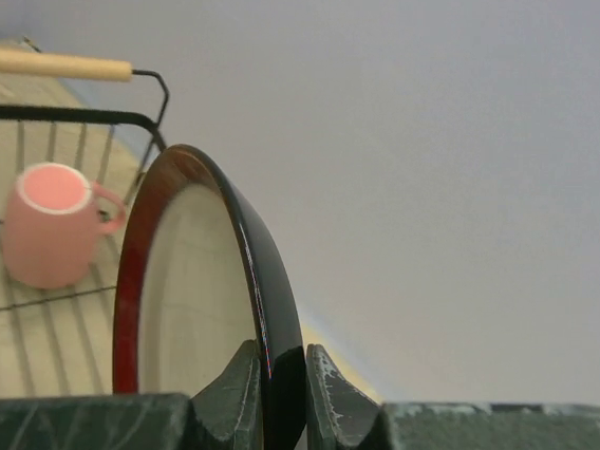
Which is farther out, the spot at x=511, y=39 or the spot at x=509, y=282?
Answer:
the spot at x=509, y=282
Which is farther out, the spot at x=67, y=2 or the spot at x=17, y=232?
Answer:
the spot at x=67, y=2
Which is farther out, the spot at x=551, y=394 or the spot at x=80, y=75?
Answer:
the spot at x=551, y=394
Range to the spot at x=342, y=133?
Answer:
roughly 464 mm
